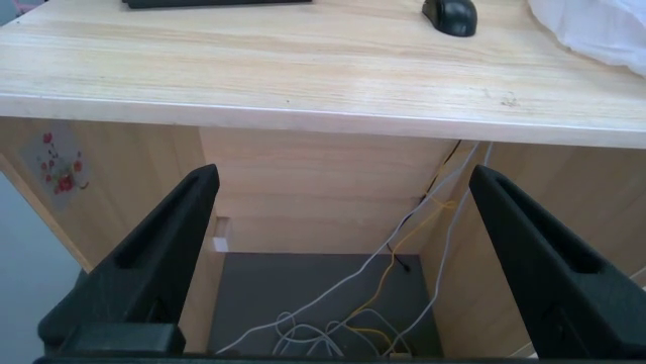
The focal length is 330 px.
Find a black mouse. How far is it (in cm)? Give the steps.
Position in the image: (450, 15)
Edge pixels: (427, 18), (476, 18)
Size in pixels = 476 - 427 = 49 px
Real size ≈ 5.6 cm
Distance from the camera = focal length · real size / size in pixels = 330 · 5.6 / 49 = 37.7 cm
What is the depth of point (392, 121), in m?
0.263
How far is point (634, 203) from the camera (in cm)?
49.5
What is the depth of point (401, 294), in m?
1.141
